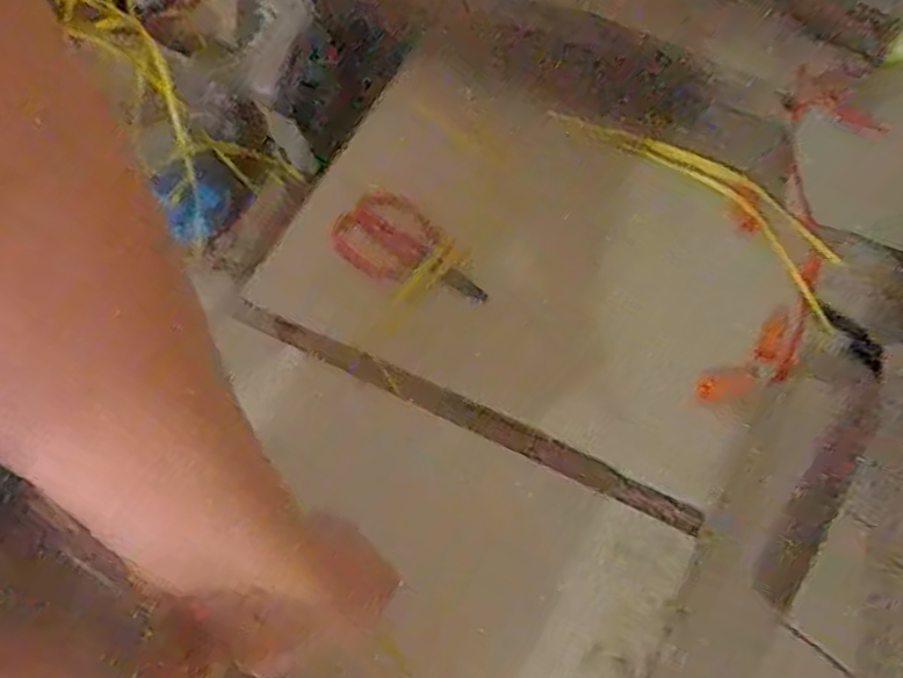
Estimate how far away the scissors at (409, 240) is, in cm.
76.2
